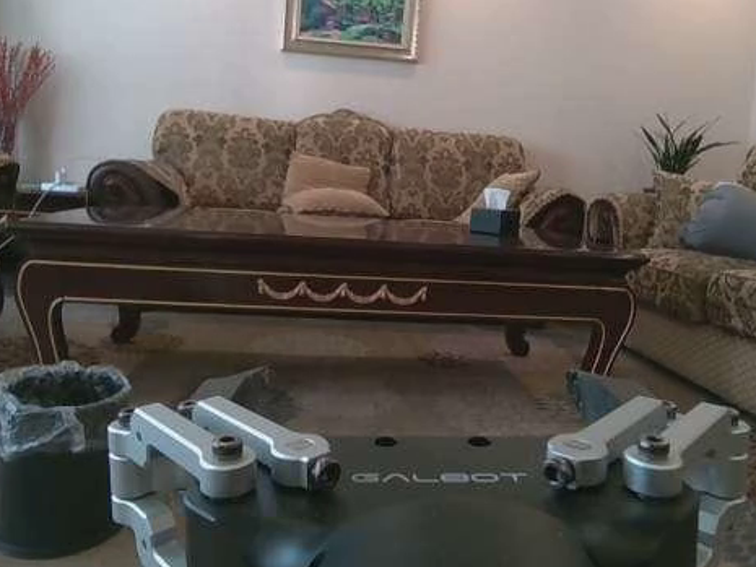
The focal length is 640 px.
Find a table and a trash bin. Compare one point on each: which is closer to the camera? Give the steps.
Table: pixel (330, 275), depth ~ 171.9 cm
Trash bin: pixel (54, 452), depth ~ 104.8 cm
Comparison: 104.8 < 171.9
Closer to the camera: trash bin
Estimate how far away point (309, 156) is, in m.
3.48
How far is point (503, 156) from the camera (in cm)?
361.4
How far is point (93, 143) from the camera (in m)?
3.66
